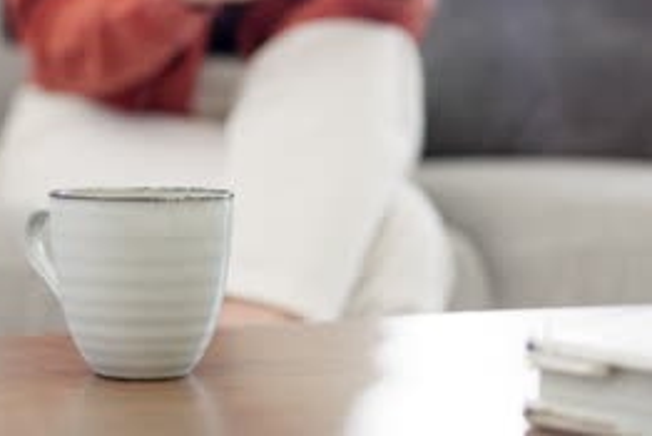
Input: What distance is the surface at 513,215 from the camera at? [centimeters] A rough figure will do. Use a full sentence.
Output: Seen from the camera, the surface at 513,215 lies at a depth of 209cm.
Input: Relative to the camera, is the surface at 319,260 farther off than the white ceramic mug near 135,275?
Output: yes
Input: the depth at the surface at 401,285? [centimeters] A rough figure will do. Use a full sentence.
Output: Along the camera's viewing axis, the surface at 401,285 is 172cm out.
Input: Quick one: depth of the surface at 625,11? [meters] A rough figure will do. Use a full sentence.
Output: Measured from the camera, the surface at 625,11 is 2.46m away.
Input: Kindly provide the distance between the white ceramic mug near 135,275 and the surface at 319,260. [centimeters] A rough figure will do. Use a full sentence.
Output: The estimated distance from the surface at 319,260 to the white ceramic mug near 135,275 is 45cm.
